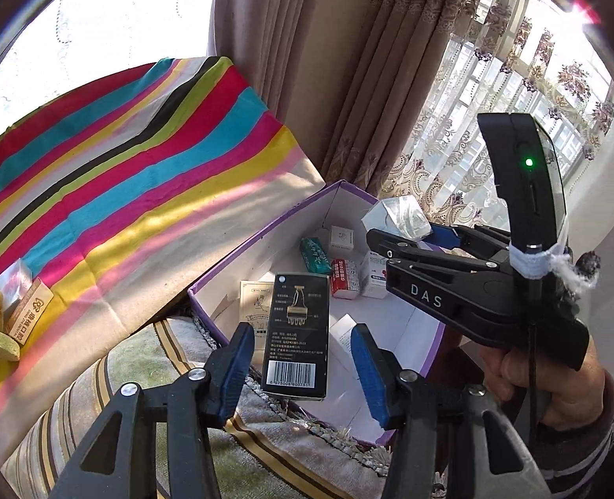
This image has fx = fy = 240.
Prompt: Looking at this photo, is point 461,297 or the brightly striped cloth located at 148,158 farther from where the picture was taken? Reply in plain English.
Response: Comparing point 461,297 with the brightly striped cloth located at 148,158, the object at greater depth is the brightly striped cloth located at 148,158.

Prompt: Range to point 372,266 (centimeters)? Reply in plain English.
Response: The z-distance from the camera to point 372,266 is 38.0 cm.

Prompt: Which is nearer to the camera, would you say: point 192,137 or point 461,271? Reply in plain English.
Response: Comparing point 192,137 with point 461,271, the nearer to the camera is point 461,271.

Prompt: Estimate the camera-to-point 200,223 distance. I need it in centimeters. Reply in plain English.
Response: From the lens, point 200,223 is about 27.0 cm away.

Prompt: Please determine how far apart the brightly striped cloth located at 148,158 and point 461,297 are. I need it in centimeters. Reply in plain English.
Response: In the real scene, the brightly striped cloth located at 148,158 and point 461,297 are separated by 45.5 cm, point to point.

